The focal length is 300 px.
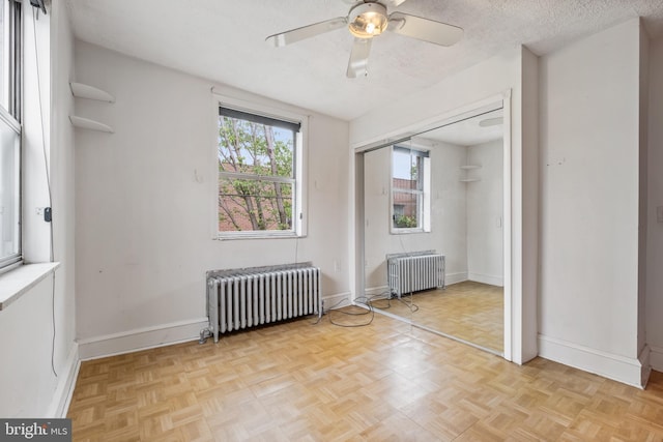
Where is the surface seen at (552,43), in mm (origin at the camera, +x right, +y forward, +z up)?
(1735, 2363, 1390)

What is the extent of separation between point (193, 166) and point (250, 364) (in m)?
1.90

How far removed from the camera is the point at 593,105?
89.8 inches

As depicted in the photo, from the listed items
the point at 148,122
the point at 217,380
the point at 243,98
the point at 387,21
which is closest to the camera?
the point at 387,21

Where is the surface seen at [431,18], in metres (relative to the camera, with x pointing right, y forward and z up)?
(0.69, 2.08, 1.40)

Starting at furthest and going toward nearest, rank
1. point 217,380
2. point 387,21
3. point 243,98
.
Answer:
point 243,98 > point 217,380 > point 387,21

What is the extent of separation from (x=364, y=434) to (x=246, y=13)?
106 inches

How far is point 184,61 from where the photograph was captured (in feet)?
8.76

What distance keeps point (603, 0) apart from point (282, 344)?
3450 mm

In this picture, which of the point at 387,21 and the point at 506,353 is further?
the point at 506,353

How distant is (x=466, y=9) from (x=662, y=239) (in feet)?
7.23

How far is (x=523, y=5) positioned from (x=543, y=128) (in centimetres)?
100

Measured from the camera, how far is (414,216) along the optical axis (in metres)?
3.95

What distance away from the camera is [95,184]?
8.18ft

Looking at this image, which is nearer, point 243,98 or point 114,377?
point 114,377

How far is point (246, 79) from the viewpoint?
2975 mm

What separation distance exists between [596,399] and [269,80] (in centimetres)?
358

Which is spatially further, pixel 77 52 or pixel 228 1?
pixel 77 52

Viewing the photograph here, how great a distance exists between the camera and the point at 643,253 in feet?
7.11

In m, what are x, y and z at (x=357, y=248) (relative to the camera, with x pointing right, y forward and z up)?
(0.36, 4.09, -0.38)

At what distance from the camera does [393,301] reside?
4.02 meters

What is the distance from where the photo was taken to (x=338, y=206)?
4.03 m

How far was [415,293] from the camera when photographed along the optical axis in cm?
391
